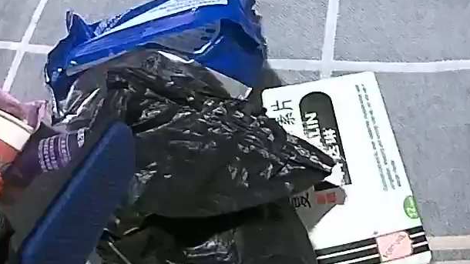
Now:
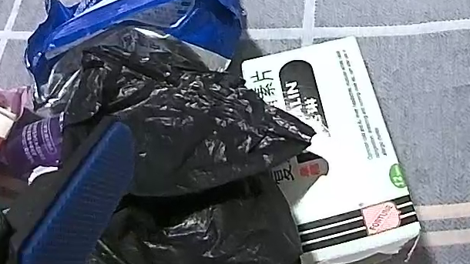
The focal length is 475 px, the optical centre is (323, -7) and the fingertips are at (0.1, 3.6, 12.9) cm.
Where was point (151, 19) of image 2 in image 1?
[175, 44]
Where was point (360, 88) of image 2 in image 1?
[378, 121]
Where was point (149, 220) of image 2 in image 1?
[170, 239]
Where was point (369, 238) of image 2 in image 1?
out of view
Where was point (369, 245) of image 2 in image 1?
out of view
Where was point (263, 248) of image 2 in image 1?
out of view
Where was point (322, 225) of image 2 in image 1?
[337, 251]
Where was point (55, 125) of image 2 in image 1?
[73, 141]
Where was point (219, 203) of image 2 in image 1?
[239, 227]
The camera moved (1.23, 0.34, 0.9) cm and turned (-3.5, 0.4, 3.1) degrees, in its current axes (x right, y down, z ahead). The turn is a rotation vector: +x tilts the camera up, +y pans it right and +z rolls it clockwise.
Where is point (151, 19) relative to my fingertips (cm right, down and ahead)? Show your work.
Same point in image 1: (175, 44)
Lens distortion: too large to triangulate
Depth by eye ≈ 27.2 cm
Right of the camera ≈ -10.3 cm
Down from the camera ≈ 1.6 cm
Offset = (right, down, depth) − fingertips = (-10.3, 1.6, 27.2) − (0.1, 3.6, 12.9) = (-10.4, -2.0, 14.3) cm
Between the fingers? no
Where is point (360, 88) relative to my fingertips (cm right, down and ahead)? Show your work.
Same point in image 1: (378, 121)
Lens distortion: small
Corrected for the turn = (378, 121) rotated by (3.5, -0.4, -3.1) degrees = (380, 87)
Shift in x = 380 − 360 = 20 px
Pixels from centre = 380 − 323 = 57 px
Depth = (focal length × move right − pixels from centre × move ahead) ÷ shift = (475 × 1.23 − 57 × 0.9) ÷ 20 = (584.25 − 51.3) ÷ 20 = 532.95 ÷ 20 = 26.6 cm
Right of the camera = (x − centre x) × depth ÷ focal length = (360 − 323) × 26.6 ÷ 475 = 2.1 cm
Down from the camera = (y − centre y) × depth ÷ focal length = (88 − (-7)) × 26.6 ÷ 475 = 5.3 cm
Offset = (right, down, depth) − fingertips = (2.1, 5.3, 26.6) − (0.1, 3.6, 12.9) = (2.0, 1.7, 13.7) cm
Between the fingers? no
